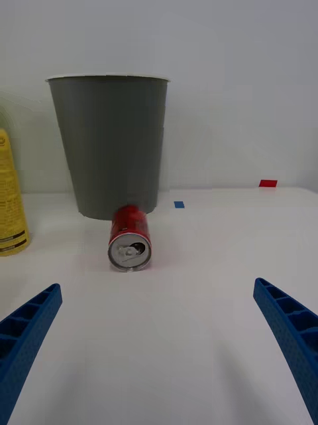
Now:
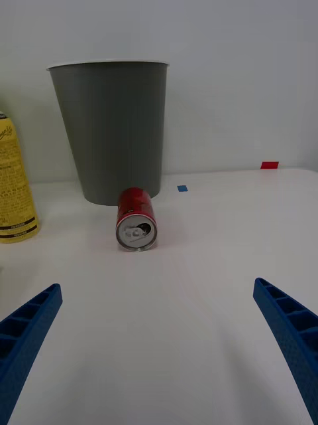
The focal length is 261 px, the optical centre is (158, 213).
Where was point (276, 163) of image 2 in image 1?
[275, 182]
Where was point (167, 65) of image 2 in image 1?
[168, 81]
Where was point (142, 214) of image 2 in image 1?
[136, 233]
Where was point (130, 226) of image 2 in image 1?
[123, 245]
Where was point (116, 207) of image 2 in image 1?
[110, 222]
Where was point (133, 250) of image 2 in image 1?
[126, 269]
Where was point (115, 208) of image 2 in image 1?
[110, 224]
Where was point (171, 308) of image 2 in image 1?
[163, 337]
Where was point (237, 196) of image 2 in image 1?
[235, 214]
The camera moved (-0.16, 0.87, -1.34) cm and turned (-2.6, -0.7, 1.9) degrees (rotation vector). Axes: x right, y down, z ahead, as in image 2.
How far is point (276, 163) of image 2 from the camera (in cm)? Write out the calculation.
In image 1: (275, 182)
Lens distortion: small
Corrected for the turn = (275, 182) rotated by (2.6, 0.7, -1.9) degrees = (278, 166)
Parallax in y = 166 - 163 = 3 px, too small to triangulate
Depth ≈ 65.9 cm
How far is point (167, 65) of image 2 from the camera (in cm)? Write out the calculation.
In image 1: (168, 81)
Lens distortion: small
Corrected for the turn = (168, 81) rotated by (2.6, 0.7, -1.9) degrees = (167, 65)
Parallax in x = 167 - 167 = 0 px, too small to triangulate
Depth ≈ 42.7 cm
